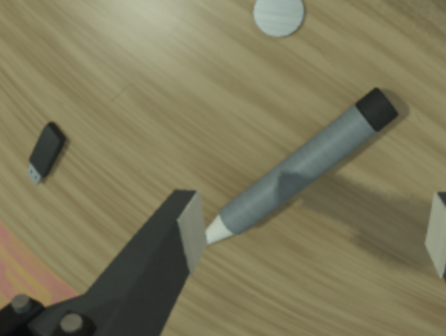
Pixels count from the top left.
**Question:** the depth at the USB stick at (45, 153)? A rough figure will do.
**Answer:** 20 cm.

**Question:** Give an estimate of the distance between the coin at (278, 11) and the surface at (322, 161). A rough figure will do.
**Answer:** 7 cm.

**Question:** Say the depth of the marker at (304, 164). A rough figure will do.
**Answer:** 15 cm.

